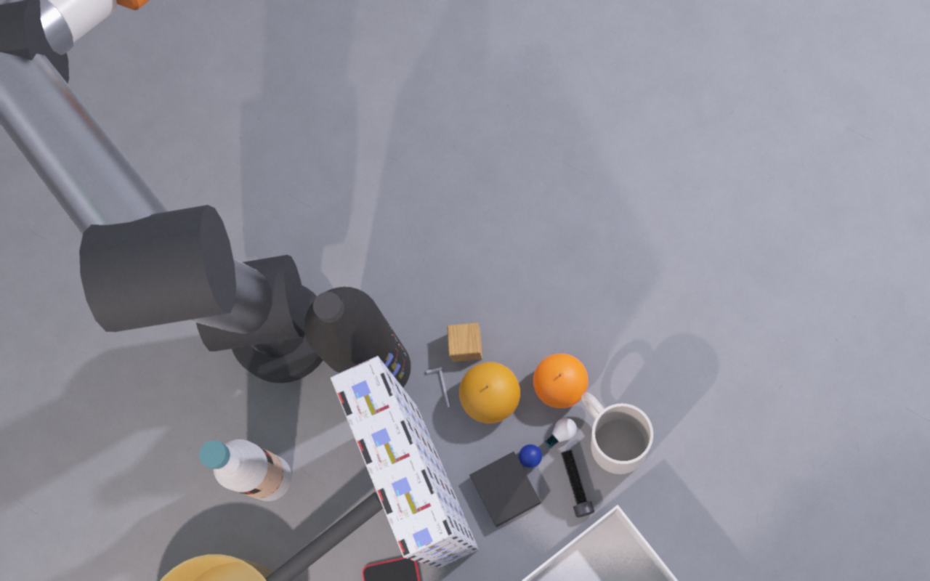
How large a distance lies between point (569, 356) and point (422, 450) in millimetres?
285

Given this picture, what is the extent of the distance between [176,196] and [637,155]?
65.5 cm

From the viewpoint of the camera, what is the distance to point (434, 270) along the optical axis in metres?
1.464

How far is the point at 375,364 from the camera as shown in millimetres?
1125

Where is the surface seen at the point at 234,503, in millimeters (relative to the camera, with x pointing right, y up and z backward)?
(-301, -278, -1400)

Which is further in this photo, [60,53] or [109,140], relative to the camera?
[60,53]

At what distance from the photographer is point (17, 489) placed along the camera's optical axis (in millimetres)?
1434

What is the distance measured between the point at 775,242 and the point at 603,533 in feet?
1.469

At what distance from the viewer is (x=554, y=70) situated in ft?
5.024

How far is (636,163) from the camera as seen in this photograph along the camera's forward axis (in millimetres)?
1479

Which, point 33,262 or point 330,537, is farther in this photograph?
point 33,262

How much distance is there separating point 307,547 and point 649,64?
31.76 inches

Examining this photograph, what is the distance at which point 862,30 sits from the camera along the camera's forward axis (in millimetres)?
1502

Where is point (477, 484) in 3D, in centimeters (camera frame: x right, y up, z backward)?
(1.6, -24.4, -135.4)

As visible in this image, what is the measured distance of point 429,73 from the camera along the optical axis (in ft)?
5.082

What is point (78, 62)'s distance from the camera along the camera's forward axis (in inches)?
63.48
